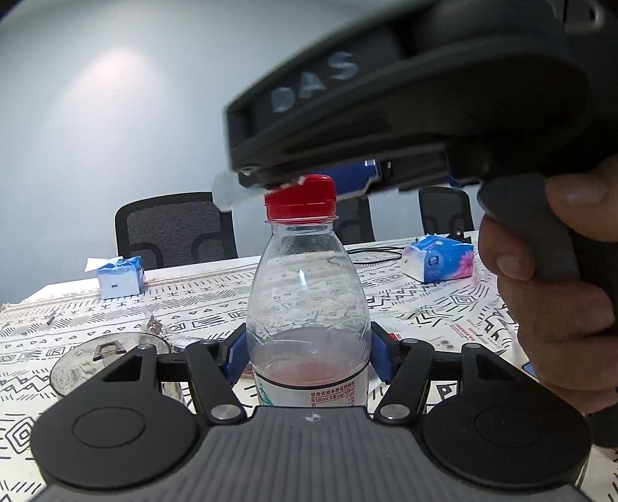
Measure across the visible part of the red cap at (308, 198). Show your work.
True size ≈ 3.0 cm
Edges: (264, 201), (336, 197)
Size in the image = √((336 - 264)² + (201 - 197)²) = 72 px
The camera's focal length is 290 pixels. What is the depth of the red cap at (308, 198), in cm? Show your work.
Depth = focal length · true size / size in the image = 290 · 3.0 / 72 = 12.1 cm
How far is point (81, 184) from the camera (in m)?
1.12
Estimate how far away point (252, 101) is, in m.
0.06
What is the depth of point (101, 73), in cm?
103.1
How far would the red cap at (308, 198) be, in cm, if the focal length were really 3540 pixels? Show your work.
Depth = focal length · true size / size in the image = 3540 · 3.0 / 72 = 147.5 cm
